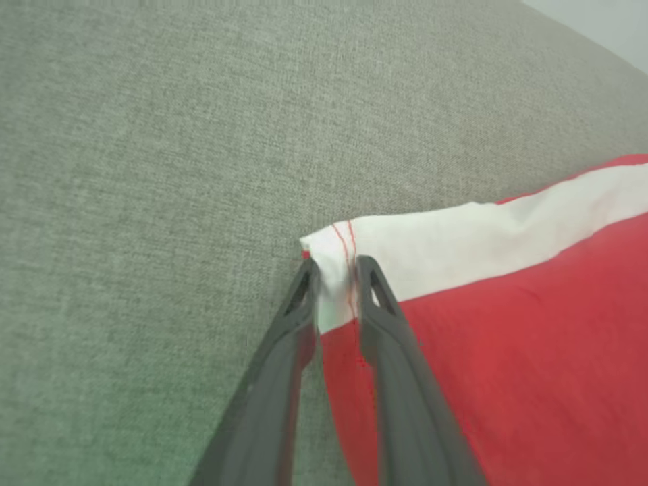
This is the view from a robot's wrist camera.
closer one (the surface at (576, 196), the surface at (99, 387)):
the surface at (99, 387)
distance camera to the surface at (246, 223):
11.6 centimetres
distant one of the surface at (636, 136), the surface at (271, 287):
the surface at (636, 136)
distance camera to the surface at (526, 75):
21.3 centimetres
